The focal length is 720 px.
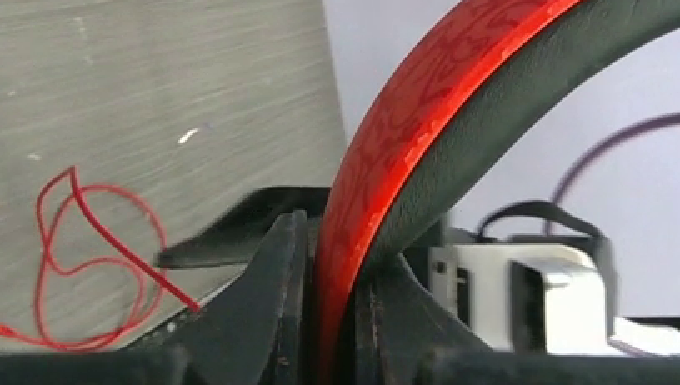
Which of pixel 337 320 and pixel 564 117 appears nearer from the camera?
pixel 337 320

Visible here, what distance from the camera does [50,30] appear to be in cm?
55.7

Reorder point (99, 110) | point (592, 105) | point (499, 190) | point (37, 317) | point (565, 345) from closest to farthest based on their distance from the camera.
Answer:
point (565, 345)
point (37, 317)
point (99, 110)
point (592, 105)
point (499, 190)

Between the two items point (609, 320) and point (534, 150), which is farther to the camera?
point (534, 150)

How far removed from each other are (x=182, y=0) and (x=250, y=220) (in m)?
0.414

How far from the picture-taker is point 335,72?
93.4 cm

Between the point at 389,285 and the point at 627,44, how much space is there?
0.156 ft

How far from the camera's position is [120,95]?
0.618 m

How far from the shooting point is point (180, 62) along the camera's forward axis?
67.9 centimetres

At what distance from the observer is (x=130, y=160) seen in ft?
2.061

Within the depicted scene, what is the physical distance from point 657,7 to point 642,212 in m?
0.783

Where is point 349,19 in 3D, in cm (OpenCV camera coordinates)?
(1.2, -22.2, 90.9)

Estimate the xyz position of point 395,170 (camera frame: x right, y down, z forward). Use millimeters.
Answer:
(8, -3, 98)

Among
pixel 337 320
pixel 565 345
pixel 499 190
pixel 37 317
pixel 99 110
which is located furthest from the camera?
pixel 499 190

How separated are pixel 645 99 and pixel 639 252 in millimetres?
179

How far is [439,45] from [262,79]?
699mm

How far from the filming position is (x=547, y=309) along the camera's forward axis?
284 mm

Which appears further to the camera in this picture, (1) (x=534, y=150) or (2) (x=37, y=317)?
(1) (x=534, y=150)

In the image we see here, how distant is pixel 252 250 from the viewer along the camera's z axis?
1.001ft

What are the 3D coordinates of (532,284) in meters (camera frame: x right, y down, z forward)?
(0.079, 0.037, 0.300)

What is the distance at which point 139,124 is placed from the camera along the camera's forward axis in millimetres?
636

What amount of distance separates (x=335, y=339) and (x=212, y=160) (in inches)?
24.86

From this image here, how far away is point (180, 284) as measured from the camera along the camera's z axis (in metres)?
0.677
